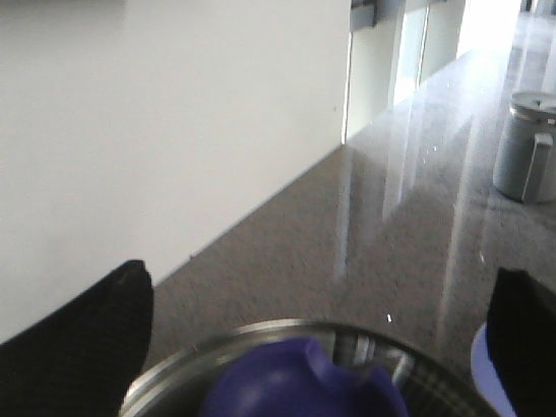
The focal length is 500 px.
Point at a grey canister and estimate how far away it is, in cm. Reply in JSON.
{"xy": [534, 152], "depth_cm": 61.0}
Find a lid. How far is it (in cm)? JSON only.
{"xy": [552, 110], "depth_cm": 61.8}
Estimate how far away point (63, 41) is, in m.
0.331
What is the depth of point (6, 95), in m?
0.307
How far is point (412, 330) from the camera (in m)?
0.436
